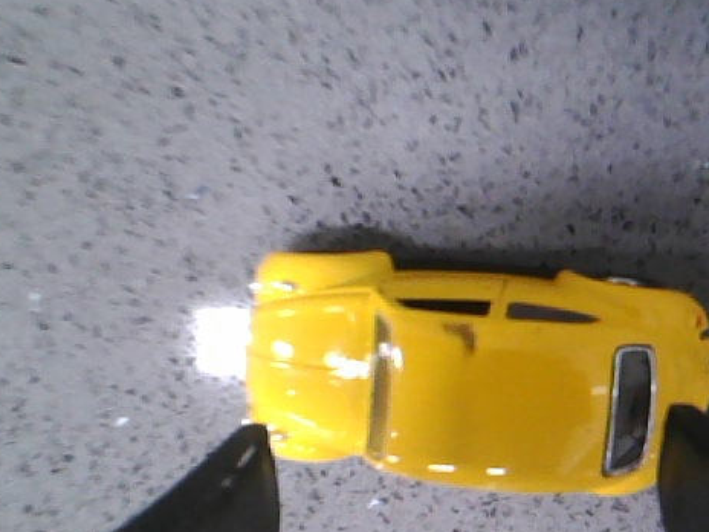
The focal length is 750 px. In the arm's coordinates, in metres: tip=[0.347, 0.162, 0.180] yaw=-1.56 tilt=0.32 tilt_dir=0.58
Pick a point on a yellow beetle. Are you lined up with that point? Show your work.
Yellow beetle: pixel (494, 382)
Spot straight below the gripper: (505, 417)
Error right in the picture ~ -0.002 m
Error up in the picture ~ 0.007 m
Picture right, in the arm's axes = (cos(yaw), sin(yaw)) = (cos(-1.56), sin(-1.56)) = (0.011, -1.000)
Picture up, in the arm's axes = (-sin(yaw), cos(yaw)) = (1.000, 0.011)
Move = error right * picture right + error up * picture up = -0.002 * (0.011, -1.000) + 0.007 * (1.000, 0.011) = (0.007, 0.002) m
Target = tip + move = (0.347, 0.162) + (0.007, 0.002) = (0.354, 0.164) m
Distance to move = sqrt(0.007**2 + 0.002**2) = 0.007 m
Lined up (within 0.02 m)? 0.007 < 0.02, so yes
